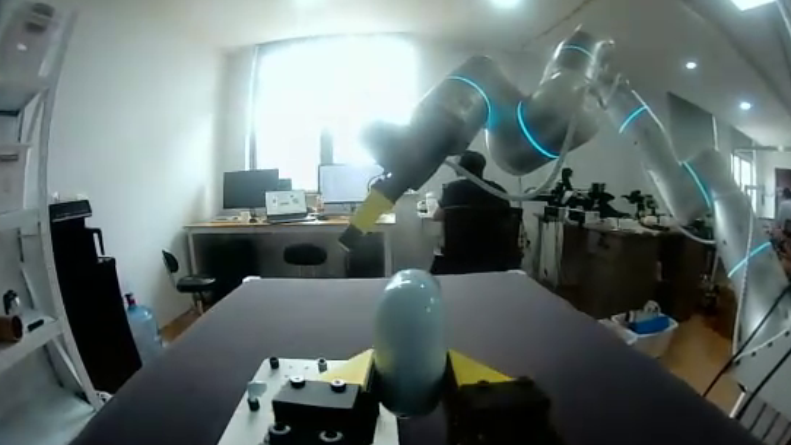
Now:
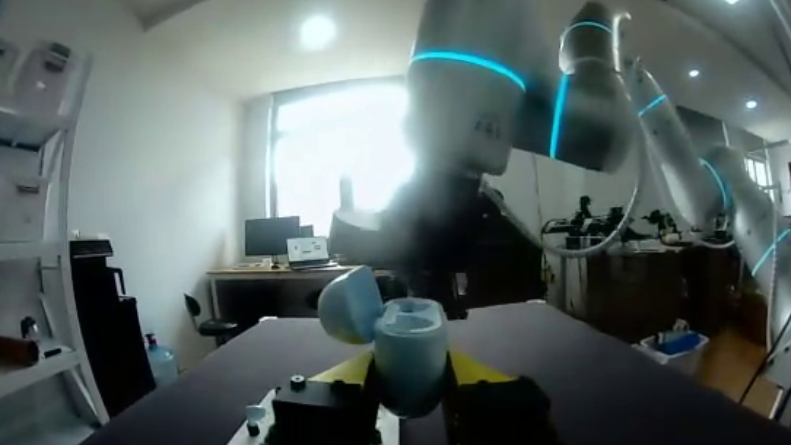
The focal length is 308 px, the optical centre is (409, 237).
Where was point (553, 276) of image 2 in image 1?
[529, 242]
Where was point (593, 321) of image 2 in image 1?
[568, 296]
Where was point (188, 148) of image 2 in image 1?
[170, 100]
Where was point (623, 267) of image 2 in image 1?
[600, 243]
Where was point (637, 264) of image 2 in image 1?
[613, 242]
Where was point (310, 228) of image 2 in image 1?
[288, 181]
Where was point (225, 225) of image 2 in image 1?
[204, 178]
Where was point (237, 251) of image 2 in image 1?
[215, 204]
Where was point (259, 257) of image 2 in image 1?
[236, 210]
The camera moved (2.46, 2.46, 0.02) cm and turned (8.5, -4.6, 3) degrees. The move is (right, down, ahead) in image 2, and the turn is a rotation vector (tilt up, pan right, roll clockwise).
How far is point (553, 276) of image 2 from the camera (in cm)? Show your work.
Same point in image 1: (529, 242)
Lens distortion: too large to triangulate
Depth by eye ~ 245.5 cm
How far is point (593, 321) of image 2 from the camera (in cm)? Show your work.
Same point in image 1: (568, 296)
Lens distortion: too large to triangulate
Depth by eye ~ 181.5 cm
